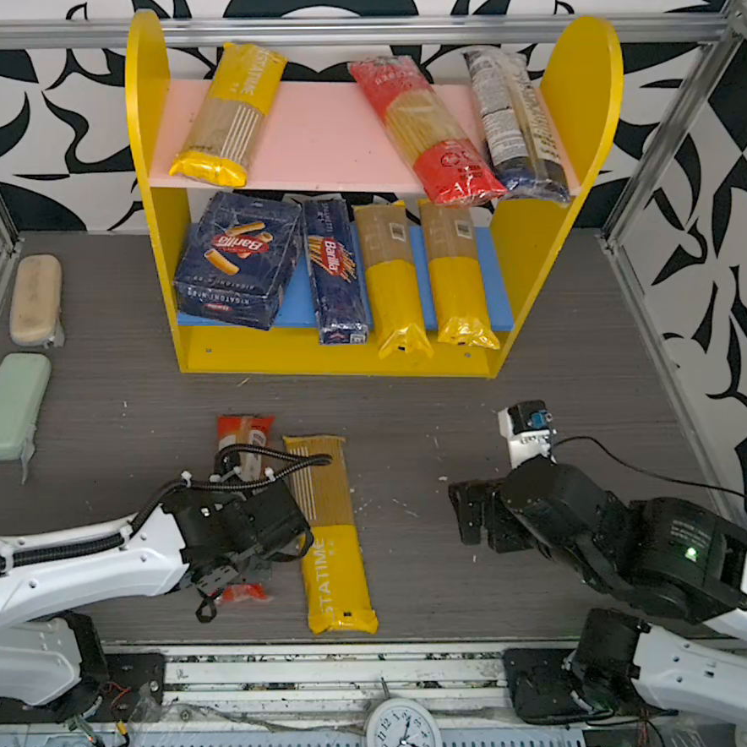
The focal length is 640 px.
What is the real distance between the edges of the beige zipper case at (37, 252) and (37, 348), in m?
0.181
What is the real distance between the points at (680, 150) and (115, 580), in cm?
110.6
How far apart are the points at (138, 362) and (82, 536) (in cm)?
52.5
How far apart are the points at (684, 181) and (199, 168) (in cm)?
85.0
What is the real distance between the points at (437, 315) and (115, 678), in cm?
61.8
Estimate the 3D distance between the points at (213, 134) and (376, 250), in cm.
35.7
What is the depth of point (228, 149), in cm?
70.6
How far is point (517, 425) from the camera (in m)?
0.646
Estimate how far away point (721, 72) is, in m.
0.984
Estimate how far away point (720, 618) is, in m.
0.473
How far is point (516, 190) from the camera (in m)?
0.693
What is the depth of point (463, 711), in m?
0.738
